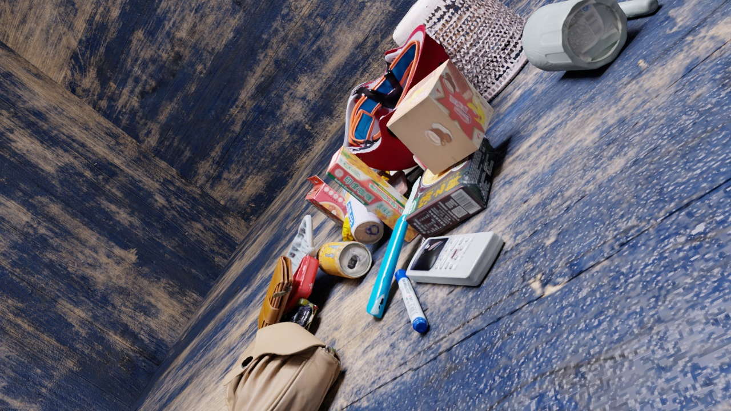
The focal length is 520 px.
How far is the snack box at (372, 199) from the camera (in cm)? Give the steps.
Endpoints: (331, 159), (417, 233)
Real size ≈ 16.4 cm
Size in the image = sqrt((417 - 331)^2 + (233 - 159)^2) = 113 px
Distance = focal length * real size / size in the image = 520 * 16.4 / 113 = 75.5 cm
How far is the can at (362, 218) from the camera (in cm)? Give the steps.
Endpoints: (345, 200), (383, 233)
Real size ≈ 8.5 cm
Size in the image = sqrt((383 - 345)^2 + (233 - 200)^2) = 50 px
Distance = focal length * real size / size in the image = 520 * 8.5 / 50 = 88.4 cm
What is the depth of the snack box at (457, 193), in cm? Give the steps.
Endpoints: (406, 217), (494, 170)
Real size ≈ 13.0 cm
Size in the image = sqrt((494 - 406)^2 + (217 - 170)^2) = 100 px
Distance = focal length * real size / size in the image = 520 * 13.0 / 100 = 67.6 cm
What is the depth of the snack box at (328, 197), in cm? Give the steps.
Endpoints: (307, 179), (345, 209)
Real size ≈ 10.8 cm
Size in the image = sqrt((345 - 307)^2 + (209 - 179)^2) = 48 px
Distance = focal length * real size / size in the image = 520 * 10.8 / 48 = 117.0 cm
